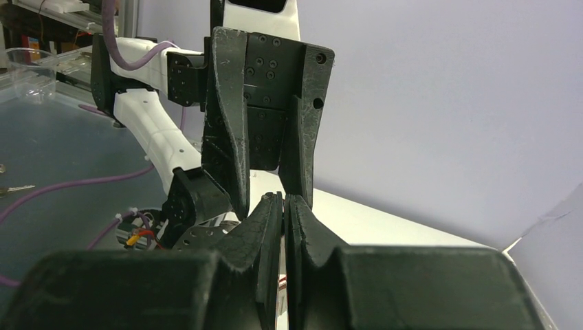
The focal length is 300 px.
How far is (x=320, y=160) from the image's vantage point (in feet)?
2.37

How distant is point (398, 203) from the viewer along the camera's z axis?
2.504 ft

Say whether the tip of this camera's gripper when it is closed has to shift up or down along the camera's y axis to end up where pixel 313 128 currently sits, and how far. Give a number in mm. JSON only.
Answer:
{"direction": "up", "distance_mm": 41}

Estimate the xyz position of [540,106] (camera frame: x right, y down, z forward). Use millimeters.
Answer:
(502, -115, 590)

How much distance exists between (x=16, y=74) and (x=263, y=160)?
27.54 inches

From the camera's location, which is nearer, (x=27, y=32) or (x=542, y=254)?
(x=542, y=254)

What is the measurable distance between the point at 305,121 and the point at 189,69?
0.18 metres

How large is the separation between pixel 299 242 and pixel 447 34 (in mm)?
591

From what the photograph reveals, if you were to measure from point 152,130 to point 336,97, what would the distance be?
14.43 inches

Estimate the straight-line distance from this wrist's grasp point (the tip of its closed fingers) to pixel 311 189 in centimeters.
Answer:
2.9

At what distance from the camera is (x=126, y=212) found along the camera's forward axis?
490 millimetres

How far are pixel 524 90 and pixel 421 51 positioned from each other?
0.22 meters

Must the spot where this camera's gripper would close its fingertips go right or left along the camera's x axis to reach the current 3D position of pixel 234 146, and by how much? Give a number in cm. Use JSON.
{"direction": "left", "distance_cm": 2.8}

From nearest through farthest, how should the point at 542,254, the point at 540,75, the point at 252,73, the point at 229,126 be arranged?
the point at 229,126, the point at 252,73, the point at 540,75, the point at 542,254

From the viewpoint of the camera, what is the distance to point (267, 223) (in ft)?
0.35

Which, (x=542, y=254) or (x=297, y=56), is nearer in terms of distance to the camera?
(x=297, y=56)

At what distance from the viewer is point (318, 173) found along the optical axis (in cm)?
74.2

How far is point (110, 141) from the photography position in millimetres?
616

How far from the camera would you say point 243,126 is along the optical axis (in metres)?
0.17

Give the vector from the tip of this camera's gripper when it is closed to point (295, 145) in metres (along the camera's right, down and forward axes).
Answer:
(0.007, -0.030, 0.040)

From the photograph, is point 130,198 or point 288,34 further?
point 130,198

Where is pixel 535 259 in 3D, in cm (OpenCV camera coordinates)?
(61.2, 23.7, 73.3)

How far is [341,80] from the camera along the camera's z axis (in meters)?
0.61

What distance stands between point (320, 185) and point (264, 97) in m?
0.57

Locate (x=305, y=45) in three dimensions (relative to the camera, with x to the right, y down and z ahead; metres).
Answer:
(0.011, -0.080, 0.199)

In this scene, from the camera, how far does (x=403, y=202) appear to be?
2.492 ft

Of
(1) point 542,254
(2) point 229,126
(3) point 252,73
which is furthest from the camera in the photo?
(1) point 542,254
